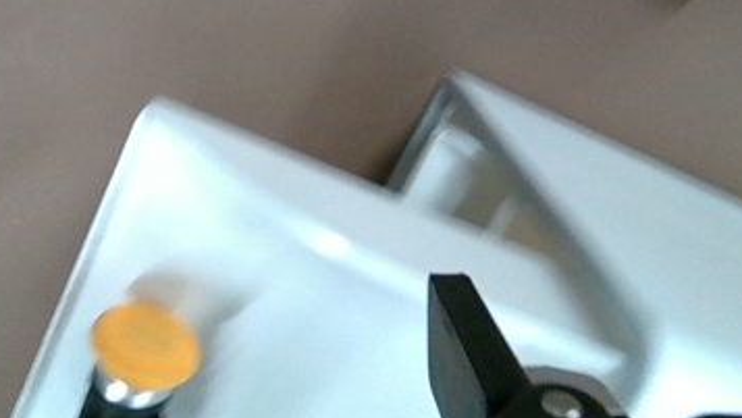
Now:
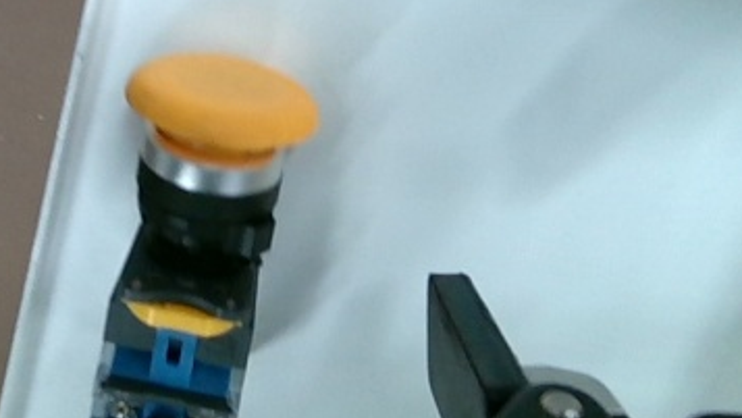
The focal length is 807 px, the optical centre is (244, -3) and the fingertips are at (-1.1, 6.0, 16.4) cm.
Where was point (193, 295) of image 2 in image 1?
out of view
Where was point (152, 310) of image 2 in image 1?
out of view
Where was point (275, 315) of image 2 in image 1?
out of view
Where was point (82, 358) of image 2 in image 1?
out of view
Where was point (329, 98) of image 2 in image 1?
[206, 342]
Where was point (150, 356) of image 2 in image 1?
out of view
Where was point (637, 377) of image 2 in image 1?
out of view
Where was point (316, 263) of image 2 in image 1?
out of view
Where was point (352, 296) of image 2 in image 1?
out of view
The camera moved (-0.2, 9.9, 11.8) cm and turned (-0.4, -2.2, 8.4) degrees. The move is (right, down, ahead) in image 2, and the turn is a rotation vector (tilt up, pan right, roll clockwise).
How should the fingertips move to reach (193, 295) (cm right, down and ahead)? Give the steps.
In image 1: out of view, so can't triangulate
Depth: about 15.5 cm
Right of the camera = (x - centre x) * depth / focal length = (193 - 244) * 15.5 / 807 = -1.0 cm
Down from the camera = (y - centre y) * depth / focal length = (295 - (-3)) * 15.5 / 807 = 5.7 cm
Offset = (right, down, depth) - fingertips = (-1.0, 5.7, 15.5) - (-1.1, 6.0, 16.4) = (0.1, -0.3, -0.9) cm
Would closing now pinch that exact spot? yes
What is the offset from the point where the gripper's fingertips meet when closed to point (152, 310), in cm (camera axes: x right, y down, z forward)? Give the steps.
In image 1: out of view, so can't triangulate
Depth: about 15.4 cm
Right of the camera = (x - centre x) * depth / focal length = (152 - 244) * 15.4 / 807 = -1.8 cm
Down from the camera = (y - centre y) * depth / focal length = (310 - (-3)) * 15.4 / 807 = 6.0 cm
Offset = (right, down, depth) - fingertips = (-1.8, 6.0, 15.4) - (-1.1, 6.0, 16.4) = (-0.7, 0.0, -1.0) cm
Would closing now pinch that exact spot? yes
